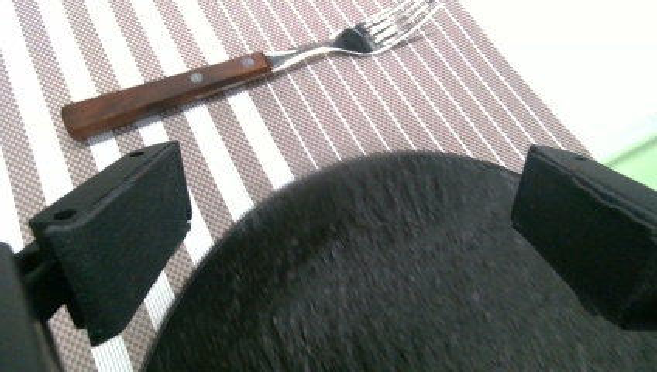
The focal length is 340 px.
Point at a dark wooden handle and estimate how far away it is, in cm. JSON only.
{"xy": [112, 110], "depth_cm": 14.9}
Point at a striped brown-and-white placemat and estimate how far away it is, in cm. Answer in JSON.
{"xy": [436, 96], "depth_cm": 18.8}
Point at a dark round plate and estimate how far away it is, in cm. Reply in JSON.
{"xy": [377, 275], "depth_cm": 13.5}
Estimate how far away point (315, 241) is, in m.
0.132
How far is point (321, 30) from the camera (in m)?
0.196
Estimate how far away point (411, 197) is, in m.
0.143
